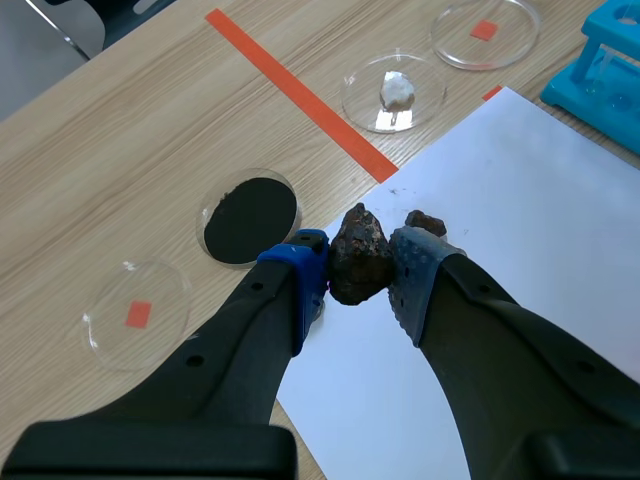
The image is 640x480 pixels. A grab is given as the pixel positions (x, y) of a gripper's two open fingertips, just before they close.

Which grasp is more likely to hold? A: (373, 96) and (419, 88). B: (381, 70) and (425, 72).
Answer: A

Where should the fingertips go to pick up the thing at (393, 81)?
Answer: [[368, 95], [425, 89]]

